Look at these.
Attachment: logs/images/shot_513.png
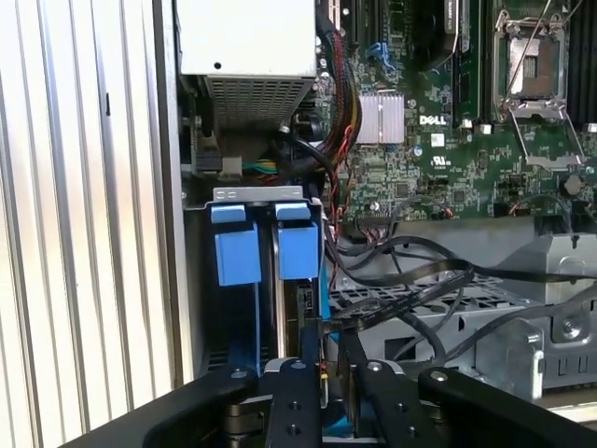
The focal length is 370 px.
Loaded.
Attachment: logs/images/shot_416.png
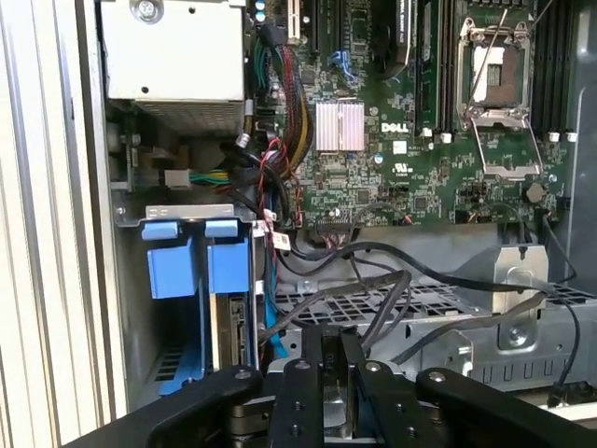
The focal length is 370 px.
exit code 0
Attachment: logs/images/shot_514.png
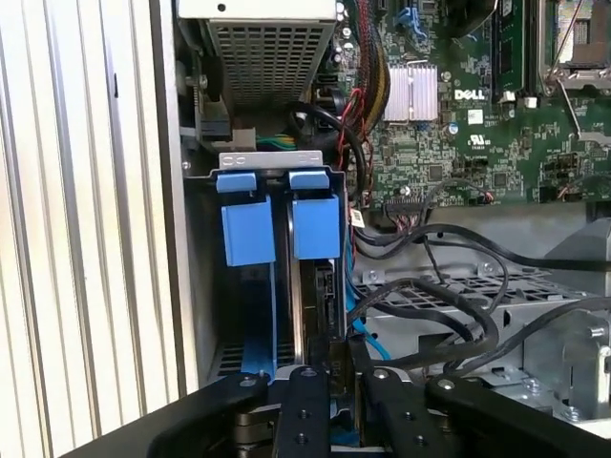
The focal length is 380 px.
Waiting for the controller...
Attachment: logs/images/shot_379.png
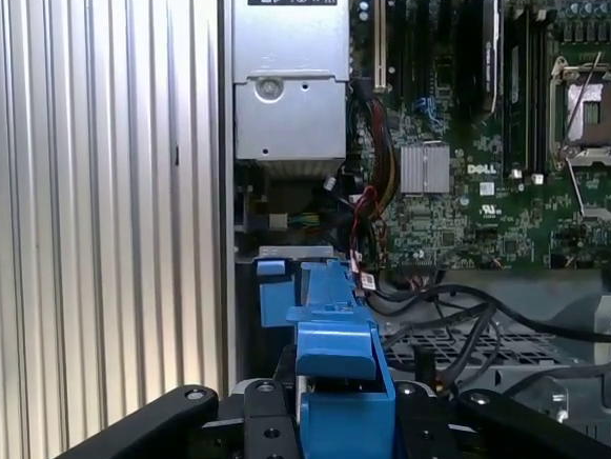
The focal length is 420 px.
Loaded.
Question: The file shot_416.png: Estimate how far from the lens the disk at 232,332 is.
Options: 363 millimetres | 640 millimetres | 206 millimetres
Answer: 206 millimetres

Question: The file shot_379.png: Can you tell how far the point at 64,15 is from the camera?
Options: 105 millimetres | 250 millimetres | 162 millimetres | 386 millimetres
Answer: 386 millimetres

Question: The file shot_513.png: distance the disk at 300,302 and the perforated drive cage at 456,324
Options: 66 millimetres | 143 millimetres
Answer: 143 millimetres

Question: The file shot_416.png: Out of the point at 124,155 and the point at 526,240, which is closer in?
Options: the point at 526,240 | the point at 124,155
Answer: the point at 124,155

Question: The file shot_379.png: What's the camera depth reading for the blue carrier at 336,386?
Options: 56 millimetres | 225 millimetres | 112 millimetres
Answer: 112 millimetres

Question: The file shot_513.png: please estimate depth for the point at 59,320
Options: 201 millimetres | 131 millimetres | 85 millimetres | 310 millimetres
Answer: 310 millimetres

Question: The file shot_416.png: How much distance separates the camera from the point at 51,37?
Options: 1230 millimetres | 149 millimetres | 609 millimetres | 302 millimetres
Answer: 302 millimetres

